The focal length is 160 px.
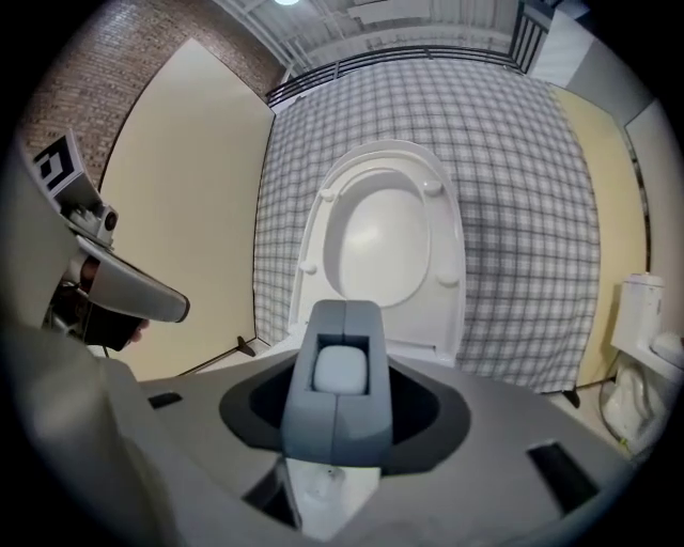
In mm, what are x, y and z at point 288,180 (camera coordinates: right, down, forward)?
(-315, -516, 821)

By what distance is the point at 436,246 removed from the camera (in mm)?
286

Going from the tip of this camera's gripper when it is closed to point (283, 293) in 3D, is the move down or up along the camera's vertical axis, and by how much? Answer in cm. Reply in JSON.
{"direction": "down", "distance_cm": 7.3}

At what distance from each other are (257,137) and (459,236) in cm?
134.4

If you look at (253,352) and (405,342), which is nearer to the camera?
(405,342)

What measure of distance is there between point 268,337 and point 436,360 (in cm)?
99.1

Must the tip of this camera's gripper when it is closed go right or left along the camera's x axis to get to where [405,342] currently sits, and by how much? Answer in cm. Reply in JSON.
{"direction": "right", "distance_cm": 13.2}

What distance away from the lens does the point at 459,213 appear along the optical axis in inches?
10.72

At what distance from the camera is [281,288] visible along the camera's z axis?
0.845 metres

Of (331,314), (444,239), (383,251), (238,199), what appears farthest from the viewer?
(238,199)

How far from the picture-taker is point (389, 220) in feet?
1.223

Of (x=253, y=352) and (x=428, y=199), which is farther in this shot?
(x=253, y=352)

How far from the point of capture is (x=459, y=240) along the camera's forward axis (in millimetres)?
266

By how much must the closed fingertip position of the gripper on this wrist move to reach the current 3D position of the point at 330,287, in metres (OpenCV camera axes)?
(-0.021, -0.013, 0.251)

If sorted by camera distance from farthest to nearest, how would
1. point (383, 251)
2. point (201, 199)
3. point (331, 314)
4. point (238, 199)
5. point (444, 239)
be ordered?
point (238, 199), point (201, 199), point (383, 251), point (444, 239), point (331, 314)

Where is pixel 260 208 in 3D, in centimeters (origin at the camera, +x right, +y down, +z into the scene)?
(-55.3, -41.0, 96.5)

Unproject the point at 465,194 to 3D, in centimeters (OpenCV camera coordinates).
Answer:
(42.9, -26.4, 45.3)

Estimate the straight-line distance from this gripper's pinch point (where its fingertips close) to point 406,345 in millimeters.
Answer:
248

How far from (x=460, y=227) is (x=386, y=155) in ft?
0.790

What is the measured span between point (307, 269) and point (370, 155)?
1.081 ft

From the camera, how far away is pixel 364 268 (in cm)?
37.8

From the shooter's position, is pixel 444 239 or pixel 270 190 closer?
pixel 444 239

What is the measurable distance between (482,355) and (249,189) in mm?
1510

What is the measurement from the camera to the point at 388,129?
0.538 metres

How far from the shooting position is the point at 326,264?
14.64 inches

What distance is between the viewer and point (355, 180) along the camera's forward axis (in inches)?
14.42

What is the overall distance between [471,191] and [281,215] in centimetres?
89.8
